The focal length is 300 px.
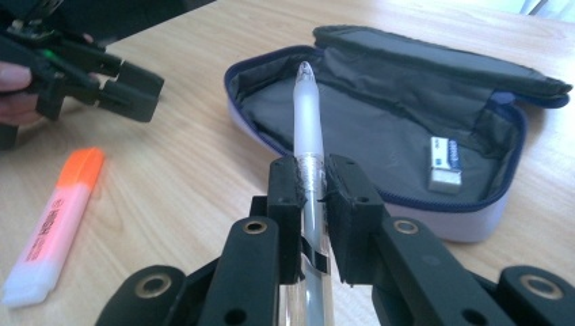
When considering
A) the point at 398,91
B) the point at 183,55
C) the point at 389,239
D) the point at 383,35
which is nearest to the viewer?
the point at 389,239

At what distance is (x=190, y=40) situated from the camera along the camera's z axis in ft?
1.31

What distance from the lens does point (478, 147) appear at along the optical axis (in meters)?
0.22

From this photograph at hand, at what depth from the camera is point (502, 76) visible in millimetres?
205

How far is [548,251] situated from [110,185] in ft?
0.98

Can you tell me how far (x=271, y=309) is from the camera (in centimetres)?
4.8

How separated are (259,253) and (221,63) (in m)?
0.33

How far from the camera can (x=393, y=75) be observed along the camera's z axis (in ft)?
0.85

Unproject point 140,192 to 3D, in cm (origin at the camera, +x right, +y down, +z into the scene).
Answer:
(-11.1, 2.3, 22.3)

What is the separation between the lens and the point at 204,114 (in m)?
0.28

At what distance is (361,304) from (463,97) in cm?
17.1

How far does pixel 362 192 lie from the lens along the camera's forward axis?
0.254 feet

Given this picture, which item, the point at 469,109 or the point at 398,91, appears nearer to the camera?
the point at 469,109

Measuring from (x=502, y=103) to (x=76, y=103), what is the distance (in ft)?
1.29

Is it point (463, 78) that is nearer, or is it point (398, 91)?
point (463, 78)

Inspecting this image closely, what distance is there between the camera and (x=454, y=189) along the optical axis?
0.19m

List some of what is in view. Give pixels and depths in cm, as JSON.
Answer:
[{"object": "pen", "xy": [308, 116], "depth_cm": 11.2}]

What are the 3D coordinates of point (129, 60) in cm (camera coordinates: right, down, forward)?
(-20.0, -13.0, 37.2)
